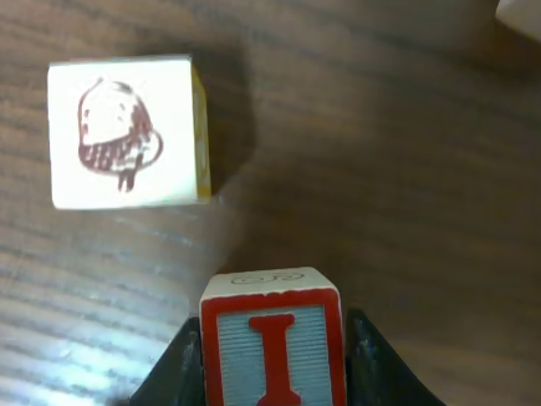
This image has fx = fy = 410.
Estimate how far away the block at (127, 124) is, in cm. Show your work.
Physical size ≈ 3.0 cm
Opposite edges: (124, 60), (132, 206)
Size in pixels = √((132 − 124)² + (206 − 60)²) = 146 px
Depth = focal length × physical size / size in pixels = 410 × 3.0 / 146 = 8.4 cm
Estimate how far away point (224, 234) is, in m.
0.114
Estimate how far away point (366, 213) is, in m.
0.115
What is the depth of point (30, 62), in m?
0.113
